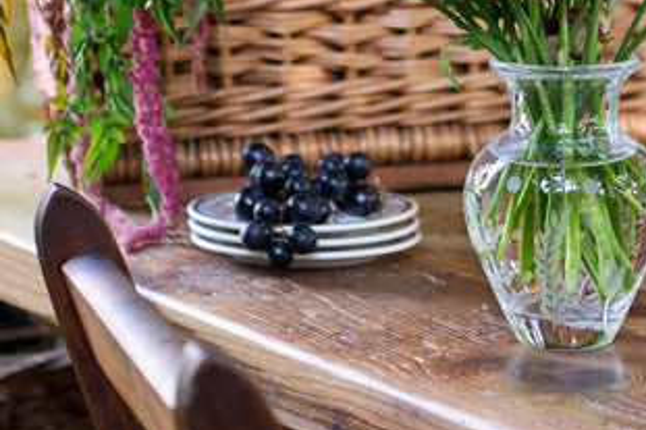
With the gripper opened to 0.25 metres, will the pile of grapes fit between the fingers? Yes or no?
Yes.
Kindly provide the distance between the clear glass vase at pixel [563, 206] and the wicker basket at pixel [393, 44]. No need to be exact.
The distance separating the clear glass vase at pixel [563, 206] and the wicker basket at pixel [393, 44] is roughly 0.5 metres.
